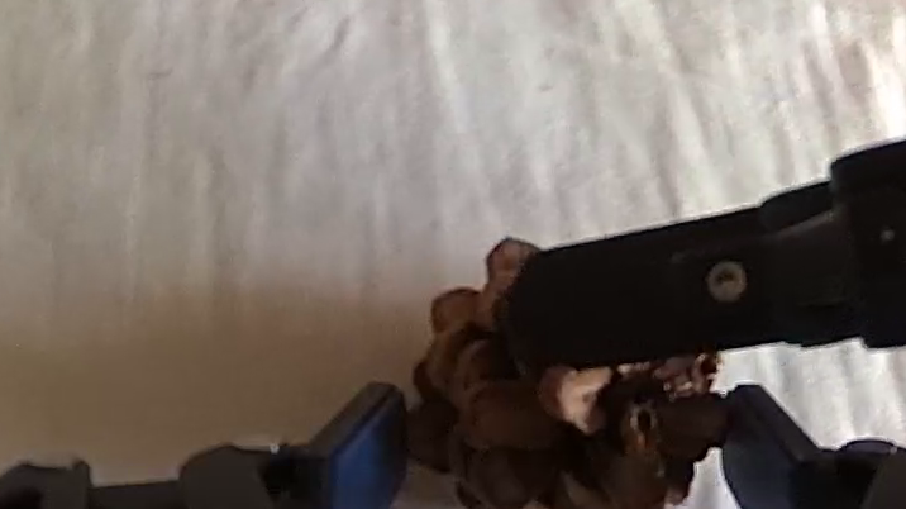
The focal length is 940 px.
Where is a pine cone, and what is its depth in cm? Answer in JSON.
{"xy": [585, 453], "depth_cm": 13.9}
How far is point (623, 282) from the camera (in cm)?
11.8
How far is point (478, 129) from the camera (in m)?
0.20
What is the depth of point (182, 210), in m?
0.17
